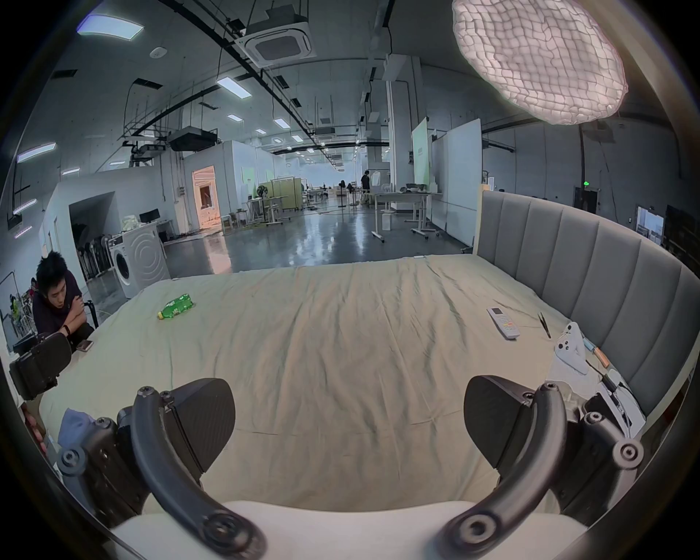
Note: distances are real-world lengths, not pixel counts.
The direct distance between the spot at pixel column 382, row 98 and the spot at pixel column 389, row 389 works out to 7.3 meters.
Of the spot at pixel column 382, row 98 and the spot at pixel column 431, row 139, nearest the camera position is the spot at pixel column 431, row 139.
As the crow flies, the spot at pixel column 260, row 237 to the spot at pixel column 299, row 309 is 4.0 meters.
